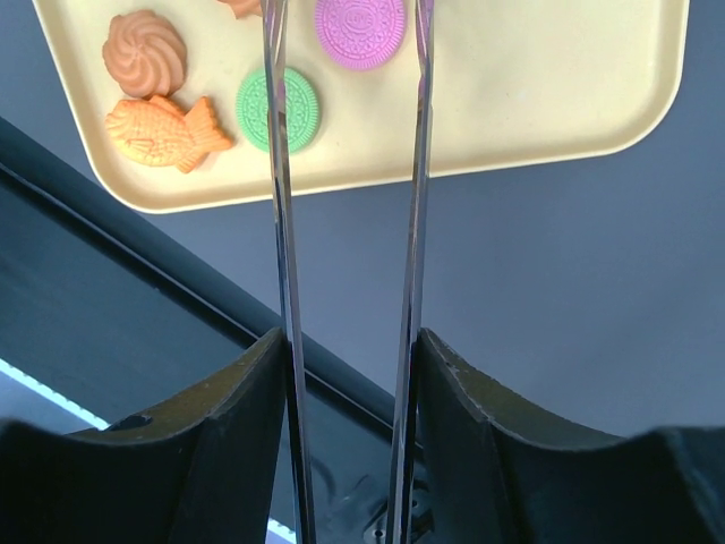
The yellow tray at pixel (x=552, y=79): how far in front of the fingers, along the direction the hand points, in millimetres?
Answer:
Around 139 mm to go.
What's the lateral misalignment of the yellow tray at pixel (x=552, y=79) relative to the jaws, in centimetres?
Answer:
Roughly 10.0 cm to the right for the yellow tray at pixel (x=552, y=79).
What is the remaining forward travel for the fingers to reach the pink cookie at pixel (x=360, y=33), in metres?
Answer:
0.148 m.
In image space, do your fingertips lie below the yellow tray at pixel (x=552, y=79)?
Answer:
Yes.
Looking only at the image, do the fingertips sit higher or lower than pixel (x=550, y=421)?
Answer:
In the image, the fingertips appear higher than pixel (x=550, y=421).
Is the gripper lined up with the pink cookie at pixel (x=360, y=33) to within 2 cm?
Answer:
no
